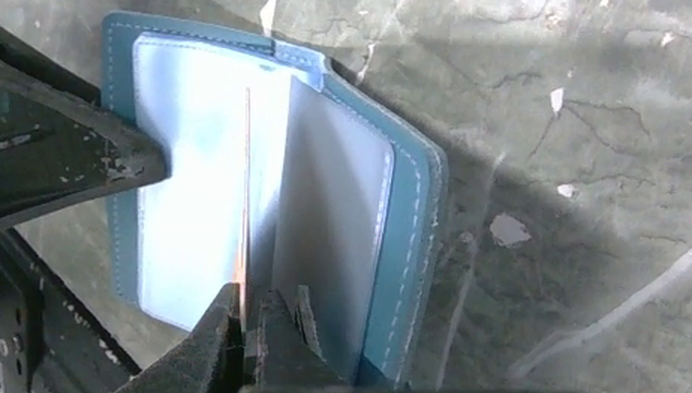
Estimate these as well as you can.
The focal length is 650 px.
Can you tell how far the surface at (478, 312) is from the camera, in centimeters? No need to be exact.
15
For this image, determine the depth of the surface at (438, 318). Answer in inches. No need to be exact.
6
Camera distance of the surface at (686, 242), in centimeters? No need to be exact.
12
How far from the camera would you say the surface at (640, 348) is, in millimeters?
127
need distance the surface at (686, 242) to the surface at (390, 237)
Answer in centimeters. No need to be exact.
6
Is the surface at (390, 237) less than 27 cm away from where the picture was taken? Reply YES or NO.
YES
